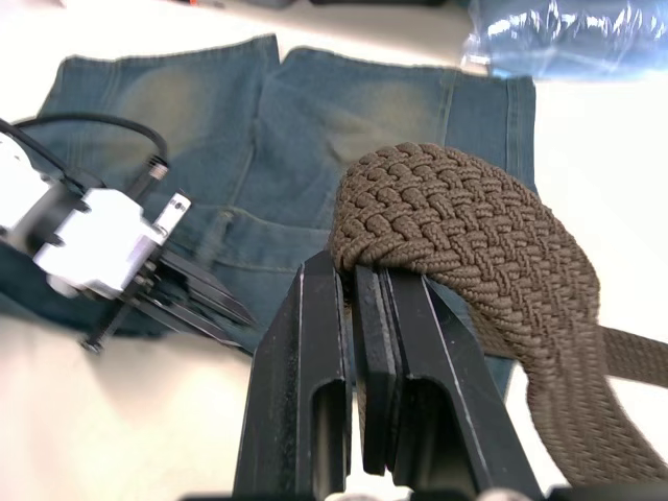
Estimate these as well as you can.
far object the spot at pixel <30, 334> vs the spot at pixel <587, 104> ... The spot at pixel <587, 104>
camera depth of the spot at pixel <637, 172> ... 40.1 cm
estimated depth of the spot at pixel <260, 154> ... 41.4 cm
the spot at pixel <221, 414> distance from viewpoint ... 28.2 cm
